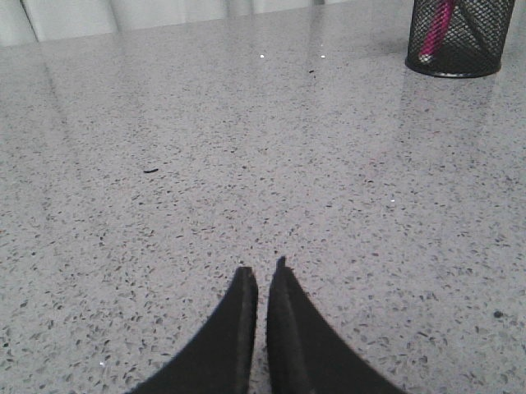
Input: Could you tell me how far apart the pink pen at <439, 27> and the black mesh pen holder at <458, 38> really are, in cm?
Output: 1.8 cm
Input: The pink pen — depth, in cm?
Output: 33.8 cm
